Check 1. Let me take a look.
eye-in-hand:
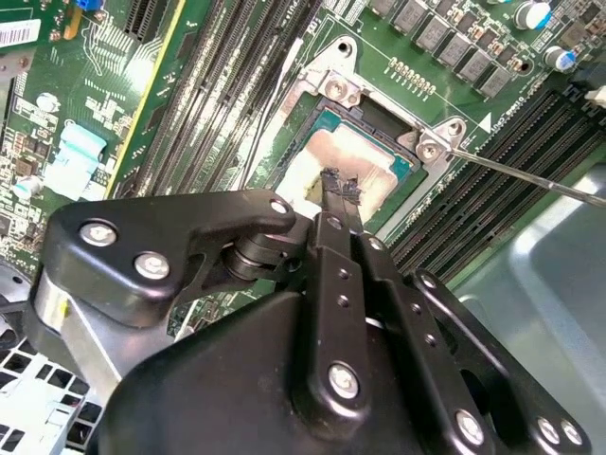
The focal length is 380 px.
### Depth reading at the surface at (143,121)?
5.2 inches

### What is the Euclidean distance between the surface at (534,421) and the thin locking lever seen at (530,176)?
2.8 inches

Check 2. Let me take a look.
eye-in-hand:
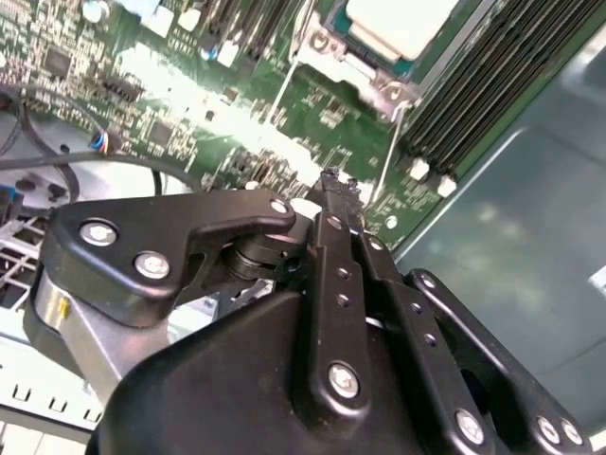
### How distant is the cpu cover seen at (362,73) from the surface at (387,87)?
0.6 inches

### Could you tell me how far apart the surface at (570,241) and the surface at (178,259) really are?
5.9 inches

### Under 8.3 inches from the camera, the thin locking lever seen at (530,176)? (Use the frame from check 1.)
yep

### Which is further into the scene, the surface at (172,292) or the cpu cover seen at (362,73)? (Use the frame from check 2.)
the cpu cover seen at (362,73)

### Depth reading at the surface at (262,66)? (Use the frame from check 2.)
7.5 inches

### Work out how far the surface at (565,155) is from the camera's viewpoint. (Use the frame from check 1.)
6.2 inches

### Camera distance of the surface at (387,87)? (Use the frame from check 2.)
7.5 inches

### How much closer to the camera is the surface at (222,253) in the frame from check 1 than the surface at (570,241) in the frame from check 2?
1.5 inches

